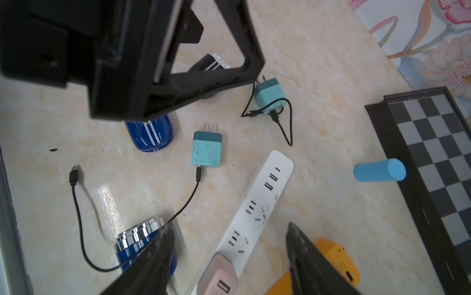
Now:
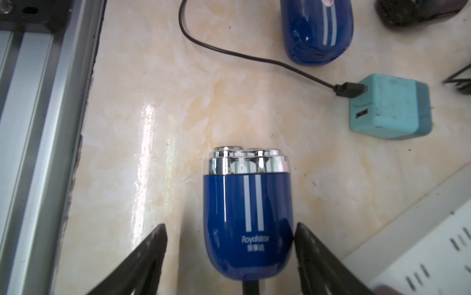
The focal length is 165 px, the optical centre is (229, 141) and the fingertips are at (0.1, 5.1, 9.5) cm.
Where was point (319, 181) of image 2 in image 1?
[188, 212]
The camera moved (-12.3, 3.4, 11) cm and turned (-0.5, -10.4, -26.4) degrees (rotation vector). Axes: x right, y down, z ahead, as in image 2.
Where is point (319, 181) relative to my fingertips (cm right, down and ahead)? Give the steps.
Same point in image 1: (188, 212)
Lens distortion: small
Without the rotation = (188, 212) rotated by (0.5, 10.4, 26.4) degrees = (192, 190)
Shift in x = 192 - 319 = -127 px
Pixels from centre = 192 - 229 = -37 px
Depth = (focal length * move right - pixels from centre * move ahead) / shift = (165 * (-12.3) - (-37) * 11) / (-127) = (-2029.5 - (-407)) / (-127) = -1622.5 / (-127) = 12.8 cm
Right of the camera: about 7.0 cm
Down from the camera: about 2.9 cm
From the fingertips = (right, down, depth) - fingertips = (7.0, 2.9, 12.8) - (0.1, 5.1, 9.5) = (6.9, -2.2, 3.3) cm
Would the fingertips close on that exact spot? no
